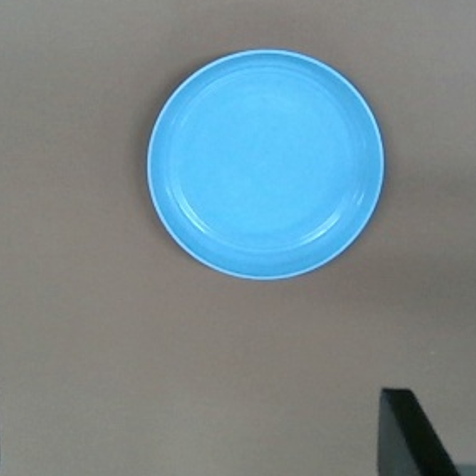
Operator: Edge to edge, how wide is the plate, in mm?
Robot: about 198 mm
